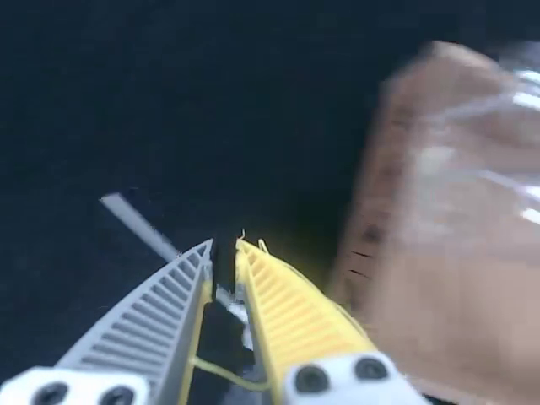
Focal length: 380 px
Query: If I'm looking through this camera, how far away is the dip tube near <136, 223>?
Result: 20.1 cm
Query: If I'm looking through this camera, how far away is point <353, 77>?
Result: 22.8 cm
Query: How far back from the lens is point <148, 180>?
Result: 20.3 cm
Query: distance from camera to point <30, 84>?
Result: 19.6 cm
